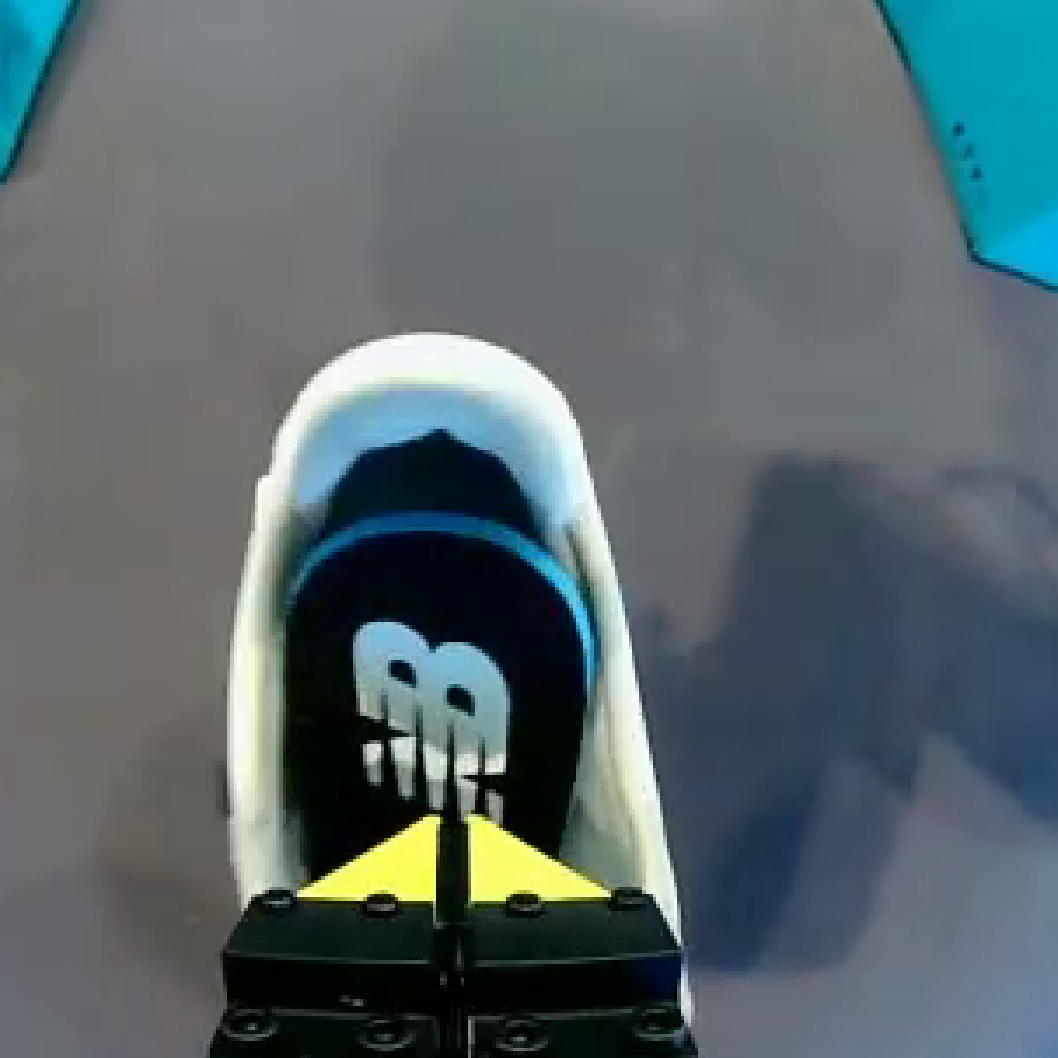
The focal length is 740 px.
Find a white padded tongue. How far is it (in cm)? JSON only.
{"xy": [403, 389], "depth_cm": 10.2}
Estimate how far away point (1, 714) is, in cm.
19.7
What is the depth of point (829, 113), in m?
0.26
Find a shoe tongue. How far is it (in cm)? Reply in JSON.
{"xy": [427, 476], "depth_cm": 11.1}
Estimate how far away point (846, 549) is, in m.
0.23
